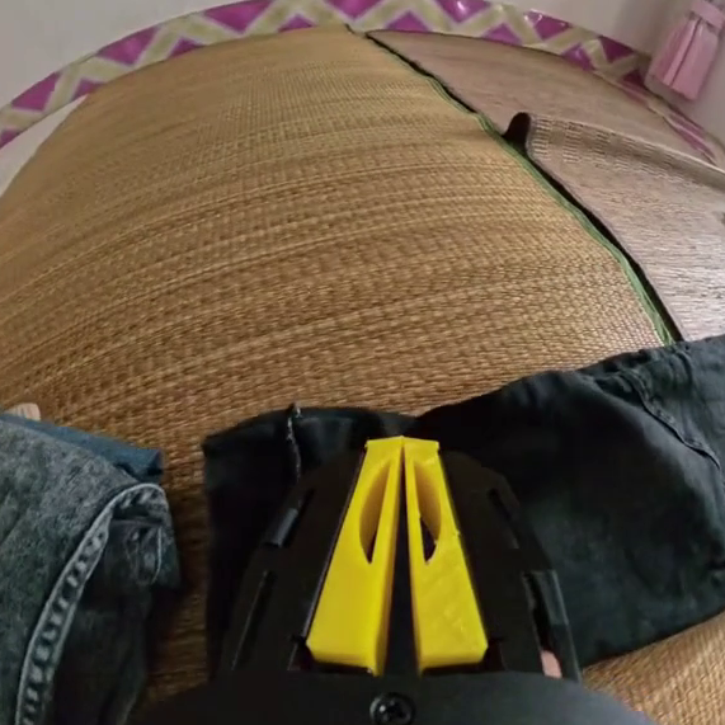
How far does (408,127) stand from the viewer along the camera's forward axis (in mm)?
451

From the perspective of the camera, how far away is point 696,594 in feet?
0.441

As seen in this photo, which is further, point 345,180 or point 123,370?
point 345,180

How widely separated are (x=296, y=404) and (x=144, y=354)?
13.4 cm

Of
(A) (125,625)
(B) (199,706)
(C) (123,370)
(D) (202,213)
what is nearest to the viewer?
(B) (199,706)

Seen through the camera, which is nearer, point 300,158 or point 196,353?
point 196,353

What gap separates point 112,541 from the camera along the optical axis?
13.3cm

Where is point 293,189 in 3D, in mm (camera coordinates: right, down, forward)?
(-73, -181, 356)

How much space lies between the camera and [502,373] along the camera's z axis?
9.15 inches

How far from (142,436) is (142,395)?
0.104ft

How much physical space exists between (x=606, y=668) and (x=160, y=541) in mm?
265

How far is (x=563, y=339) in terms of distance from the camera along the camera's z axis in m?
0.250

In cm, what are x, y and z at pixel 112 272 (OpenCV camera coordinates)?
(-24.5, -9.9, 30.8)

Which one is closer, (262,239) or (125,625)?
(125,625)

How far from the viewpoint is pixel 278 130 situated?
1.480ft

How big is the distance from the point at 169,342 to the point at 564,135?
0.586 metres

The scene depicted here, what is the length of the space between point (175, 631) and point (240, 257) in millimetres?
280

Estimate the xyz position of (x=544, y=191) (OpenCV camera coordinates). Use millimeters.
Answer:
(206, -214, 374)

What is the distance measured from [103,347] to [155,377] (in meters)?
0.073

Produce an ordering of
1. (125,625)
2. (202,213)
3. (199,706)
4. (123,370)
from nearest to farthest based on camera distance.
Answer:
(199,706) → (125,625) → (123,370) → (202,213)

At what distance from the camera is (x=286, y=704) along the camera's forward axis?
0.039 metres

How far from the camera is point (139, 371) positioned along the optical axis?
244mm

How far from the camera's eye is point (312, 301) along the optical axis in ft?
0.881
